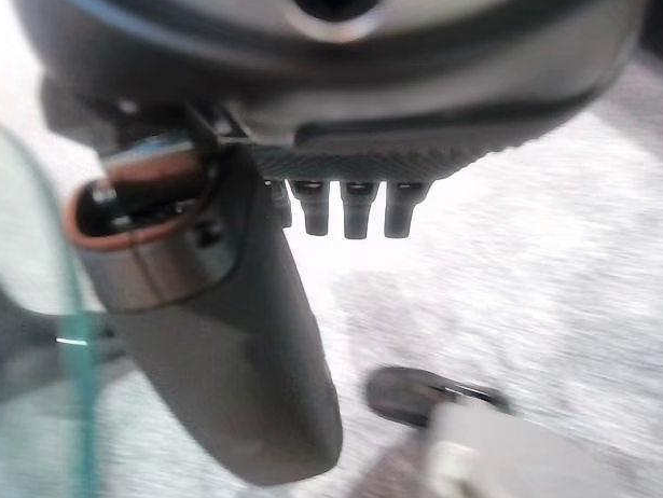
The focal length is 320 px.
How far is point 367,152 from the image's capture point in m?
0.072

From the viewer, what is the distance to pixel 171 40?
4.3 centimetres

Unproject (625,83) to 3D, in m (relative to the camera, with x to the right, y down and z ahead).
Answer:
(0.482, -0.271, 0.521)

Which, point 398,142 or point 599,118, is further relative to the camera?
point 599,118

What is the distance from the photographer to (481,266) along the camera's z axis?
0.474 meters

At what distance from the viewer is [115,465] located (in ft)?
1.597

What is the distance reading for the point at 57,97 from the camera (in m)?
0.047

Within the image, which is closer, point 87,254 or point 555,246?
point 87,254

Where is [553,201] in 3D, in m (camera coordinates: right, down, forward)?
(0.335, -0.073, 0.484)

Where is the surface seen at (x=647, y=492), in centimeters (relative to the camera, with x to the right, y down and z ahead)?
(38.0, 29.3, 36.1)

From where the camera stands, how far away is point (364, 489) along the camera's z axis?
1.389 ft

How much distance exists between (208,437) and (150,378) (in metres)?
0.022

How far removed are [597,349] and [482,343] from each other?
0.471 feet

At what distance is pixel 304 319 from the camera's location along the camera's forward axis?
2.94 inches

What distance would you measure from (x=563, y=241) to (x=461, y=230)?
0.459 feet

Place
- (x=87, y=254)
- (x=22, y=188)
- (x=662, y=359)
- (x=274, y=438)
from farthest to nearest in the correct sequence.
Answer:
(x=22, y=188), (x=662, y=359), (x=274, y=438), (x=87, y=254)

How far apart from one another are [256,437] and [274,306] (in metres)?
0.037

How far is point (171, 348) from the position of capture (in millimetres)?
60

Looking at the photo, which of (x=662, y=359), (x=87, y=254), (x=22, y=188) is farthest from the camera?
(x=22, y=188)

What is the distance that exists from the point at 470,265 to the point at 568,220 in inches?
6.17

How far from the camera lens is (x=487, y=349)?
44.1 cm

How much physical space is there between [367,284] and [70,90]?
18.39 inches
